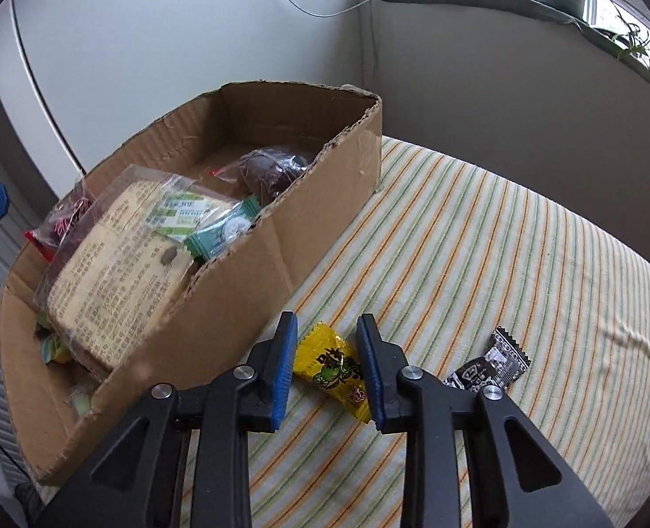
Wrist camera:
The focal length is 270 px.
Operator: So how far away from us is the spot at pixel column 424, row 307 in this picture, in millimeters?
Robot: 128 mm
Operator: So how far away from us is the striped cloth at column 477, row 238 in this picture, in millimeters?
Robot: 146 mm
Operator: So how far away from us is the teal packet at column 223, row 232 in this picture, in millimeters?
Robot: 118 mm
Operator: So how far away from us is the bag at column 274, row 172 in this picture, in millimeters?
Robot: 145 mm
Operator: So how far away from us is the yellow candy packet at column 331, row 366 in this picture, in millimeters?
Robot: 107 mm
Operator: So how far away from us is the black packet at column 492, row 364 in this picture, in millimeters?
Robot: 98 mm
